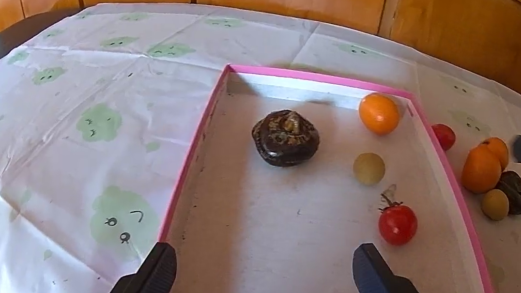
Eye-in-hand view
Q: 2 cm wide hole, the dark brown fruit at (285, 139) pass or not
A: No.
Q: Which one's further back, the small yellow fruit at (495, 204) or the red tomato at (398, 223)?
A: The small yellow fruit.
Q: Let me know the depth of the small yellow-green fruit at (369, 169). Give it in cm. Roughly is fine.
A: Roughly 20 cm.
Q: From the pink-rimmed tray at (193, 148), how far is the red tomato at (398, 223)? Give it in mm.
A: Roughly 137 mm.
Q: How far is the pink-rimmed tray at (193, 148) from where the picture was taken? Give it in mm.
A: Roughly 189 mm.
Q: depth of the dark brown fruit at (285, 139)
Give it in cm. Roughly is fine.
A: Roughly 20 cm.
